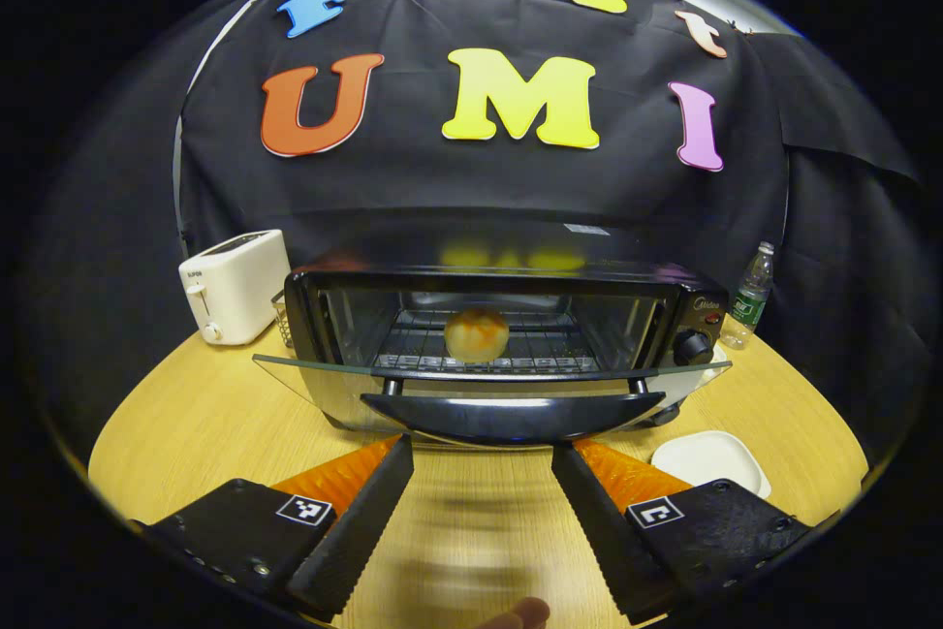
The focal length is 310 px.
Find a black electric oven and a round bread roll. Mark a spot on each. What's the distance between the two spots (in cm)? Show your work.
Black electric oven: at (504, 286), depth ≈ 16.8 cm
Round bread roll: at (478, 334), depth ≈ 28.0 cm
Offset in the image plane ≈ 4.5 cm
Depth offset = 28.0 - 16.8 = 11.2 cm
Straight-line distance = sqrt(offset in the image plane^2 + depth offset^2) = sqrt(4.5^2 + 11.2^2) = 12.1 cm
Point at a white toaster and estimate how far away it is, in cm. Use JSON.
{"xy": [235, 285], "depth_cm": 32.1}
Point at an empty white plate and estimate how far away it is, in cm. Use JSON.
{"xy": [707, 457], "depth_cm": 21.8}
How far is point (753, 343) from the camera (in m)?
0.420
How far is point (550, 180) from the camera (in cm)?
55.1
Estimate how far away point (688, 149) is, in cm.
51.7
